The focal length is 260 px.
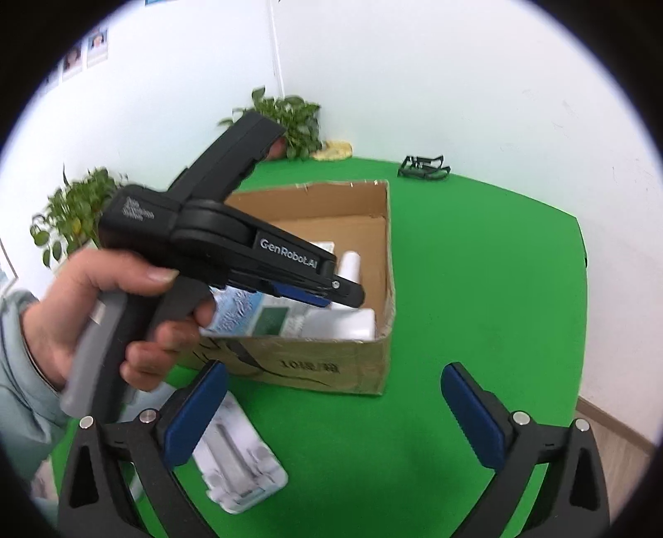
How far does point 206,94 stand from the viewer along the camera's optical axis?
0.80m

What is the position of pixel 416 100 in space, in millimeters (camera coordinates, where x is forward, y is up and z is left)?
(669, 633, -280)

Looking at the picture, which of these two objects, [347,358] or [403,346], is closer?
[347,358]

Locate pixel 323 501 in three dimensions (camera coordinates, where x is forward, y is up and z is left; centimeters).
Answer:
(14.2, -16.5, 0.8)

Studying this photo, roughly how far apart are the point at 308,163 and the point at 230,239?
1.02 metres

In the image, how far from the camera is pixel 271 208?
0.50 m

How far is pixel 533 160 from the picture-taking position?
51.1 centimetres

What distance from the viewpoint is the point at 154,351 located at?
9.9 centimetres

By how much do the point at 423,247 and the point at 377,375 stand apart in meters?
0.27

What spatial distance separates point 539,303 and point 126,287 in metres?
0.42

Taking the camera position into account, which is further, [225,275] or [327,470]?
[327,470]

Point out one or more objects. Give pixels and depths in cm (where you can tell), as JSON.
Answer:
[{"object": "box", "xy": [332, 368], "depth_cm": 18.0}, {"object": "clear plastic package", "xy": [240, 464]}, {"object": "yellow cloth", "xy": [336, 149], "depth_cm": 103.8}]

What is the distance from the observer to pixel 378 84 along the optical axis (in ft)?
2.35

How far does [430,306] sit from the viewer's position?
0.29 metres

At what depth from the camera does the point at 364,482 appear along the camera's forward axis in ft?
0.50

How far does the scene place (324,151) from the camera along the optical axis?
1.06 metres

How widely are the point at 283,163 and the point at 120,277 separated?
1.11 m

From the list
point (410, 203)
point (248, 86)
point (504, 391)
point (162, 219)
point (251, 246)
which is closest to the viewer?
point (162, 219)
